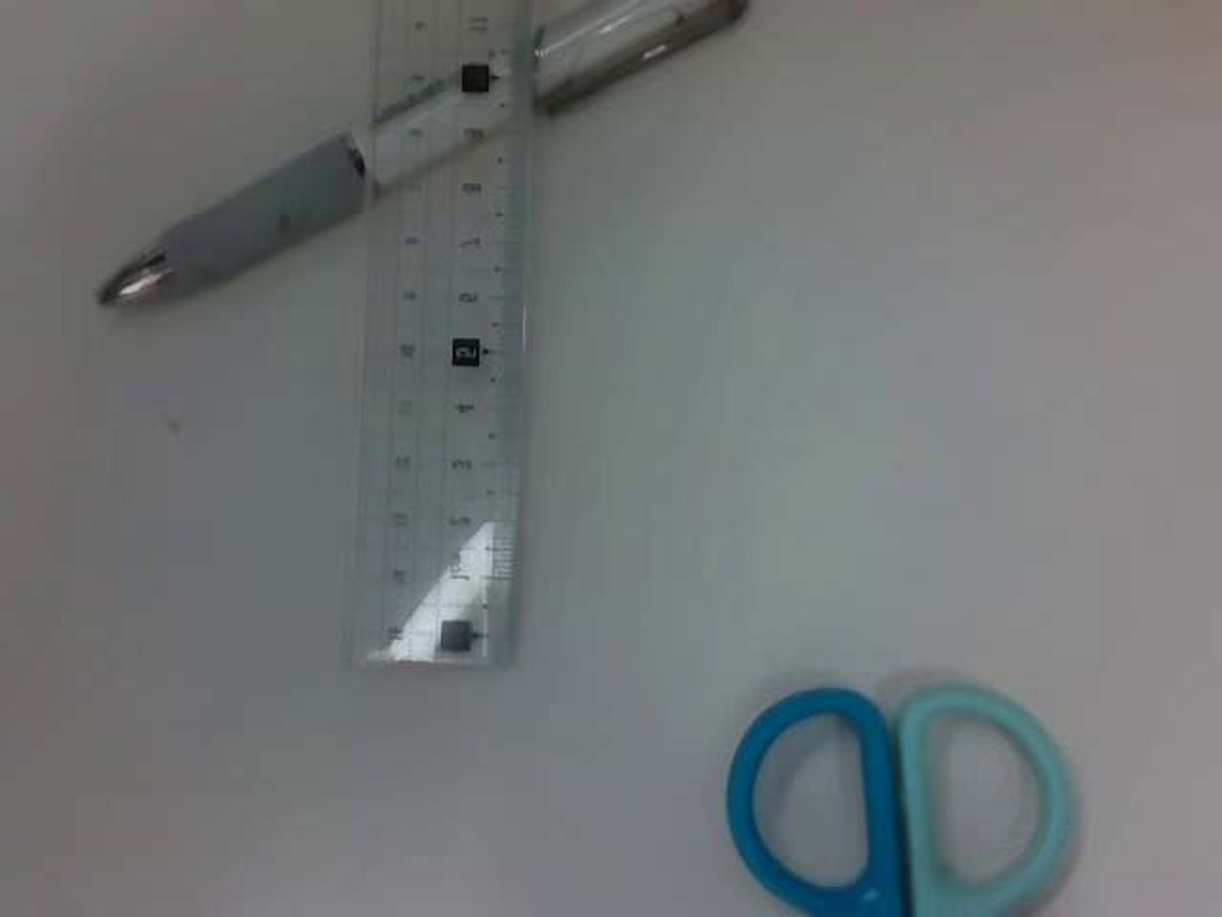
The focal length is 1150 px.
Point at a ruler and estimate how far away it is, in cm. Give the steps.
Position in the image: (440, 472)
Endpoints: (365, 329), (522, 335)
Apparent size = sqrt((522 - 365)^2 + (335 - 329)^2) = 157 px
Physical size: about 2.9 cm
Distance from the camera = focal length * physical size / apparent size = 1150 * 2.9 / 157 = 21.2 cm
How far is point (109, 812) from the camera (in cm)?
20.4
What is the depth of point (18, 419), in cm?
22.0
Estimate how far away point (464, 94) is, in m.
0.21
